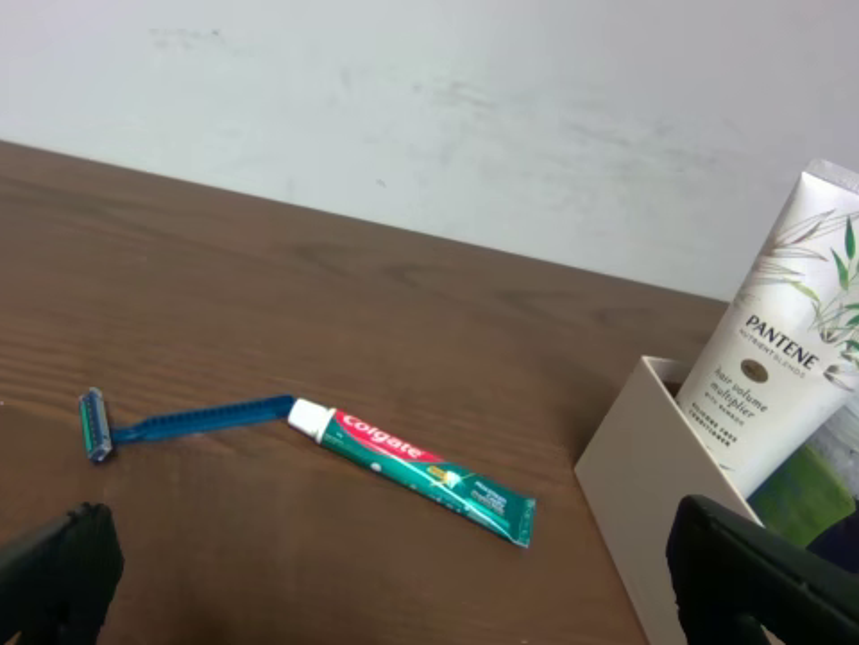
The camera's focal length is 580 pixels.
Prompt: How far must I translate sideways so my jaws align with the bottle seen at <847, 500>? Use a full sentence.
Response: To be in line with the bottle seen at <847, 500>, the fingertips should slide 208 millimetres to the right.

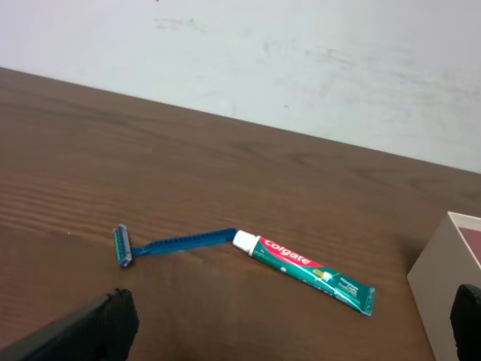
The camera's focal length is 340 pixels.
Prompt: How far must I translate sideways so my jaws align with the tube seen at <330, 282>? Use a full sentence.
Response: To be in line with the tube, the fingertips should slide 41 millimetres to the right.

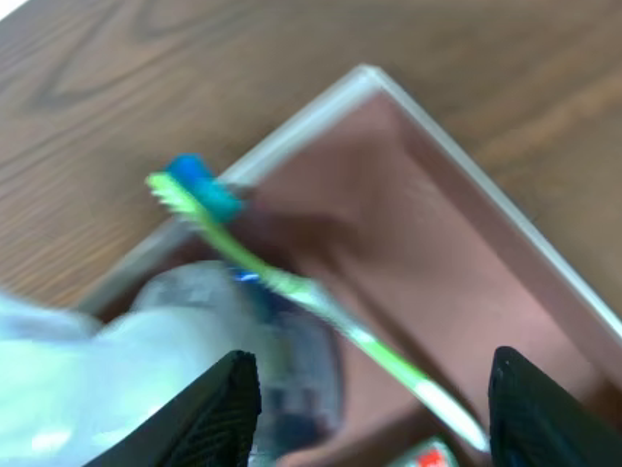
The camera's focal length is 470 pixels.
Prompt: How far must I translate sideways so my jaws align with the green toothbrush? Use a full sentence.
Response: To be in line with the green toothbrush, the fingertips should slide 66 millimetres to the left.

